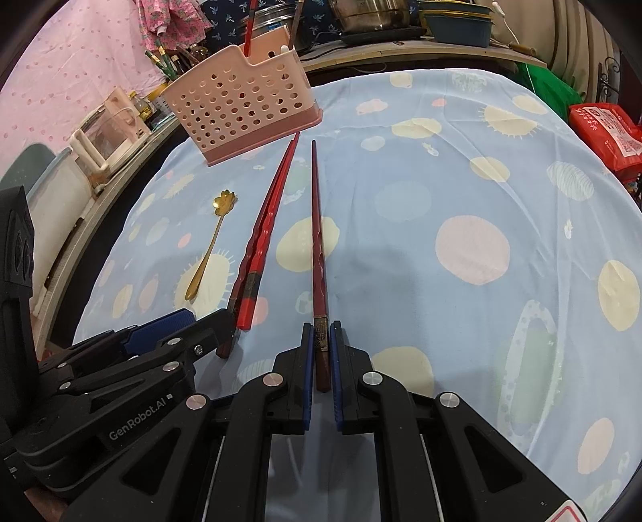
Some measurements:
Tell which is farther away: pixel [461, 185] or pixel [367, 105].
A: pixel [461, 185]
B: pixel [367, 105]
B
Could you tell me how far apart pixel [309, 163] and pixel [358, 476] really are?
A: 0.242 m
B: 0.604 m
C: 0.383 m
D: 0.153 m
A
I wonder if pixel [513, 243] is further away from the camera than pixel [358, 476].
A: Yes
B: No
A
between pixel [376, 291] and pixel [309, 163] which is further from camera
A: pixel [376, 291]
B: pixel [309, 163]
B
